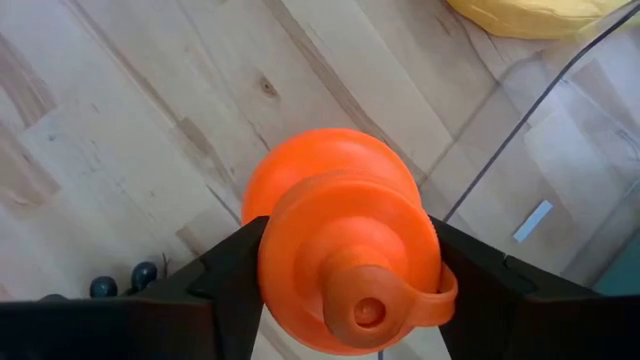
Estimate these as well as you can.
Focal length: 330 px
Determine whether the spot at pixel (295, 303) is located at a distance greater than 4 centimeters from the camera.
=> yes
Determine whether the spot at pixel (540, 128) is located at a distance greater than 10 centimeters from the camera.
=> yes
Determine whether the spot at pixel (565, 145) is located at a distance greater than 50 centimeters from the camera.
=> no
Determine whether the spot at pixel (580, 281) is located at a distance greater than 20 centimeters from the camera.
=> yes
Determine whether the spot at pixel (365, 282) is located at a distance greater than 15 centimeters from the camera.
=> no
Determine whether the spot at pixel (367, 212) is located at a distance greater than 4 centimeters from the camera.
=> yes
